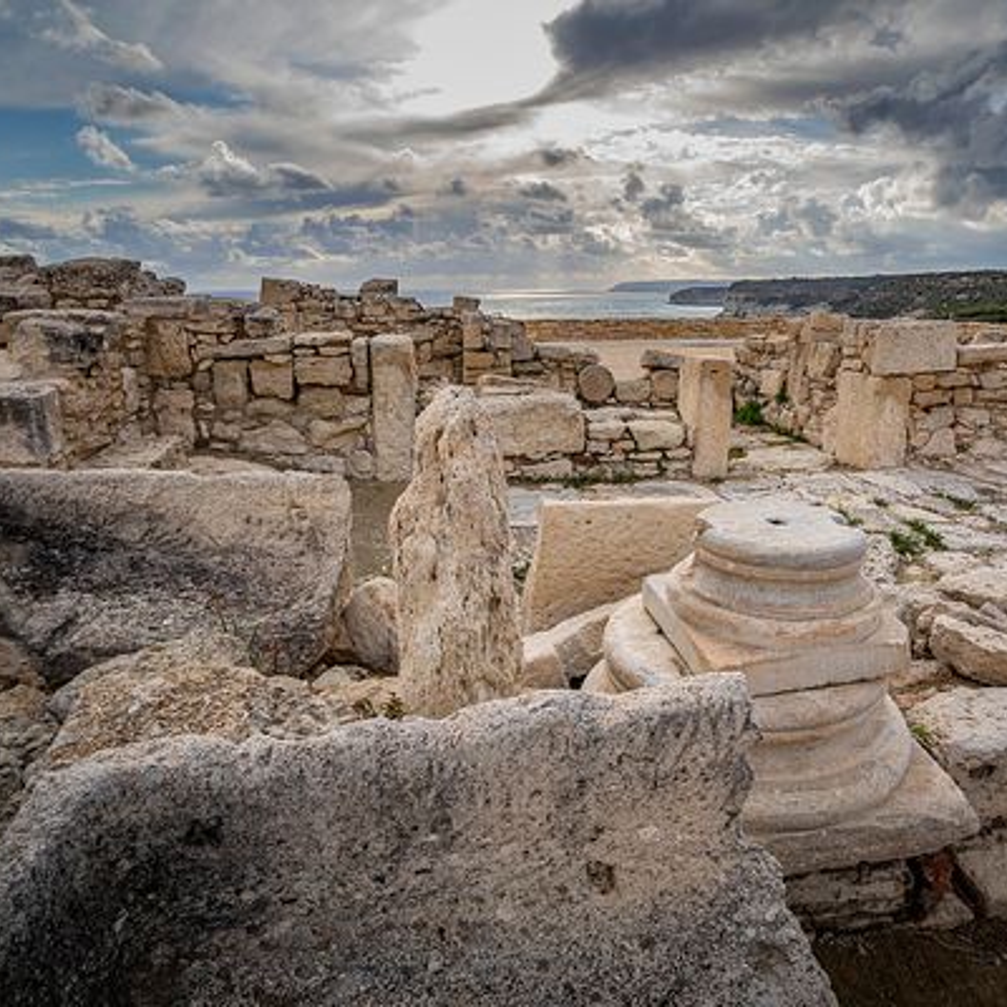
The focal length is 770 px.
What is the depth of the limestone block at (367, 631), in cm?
292.6
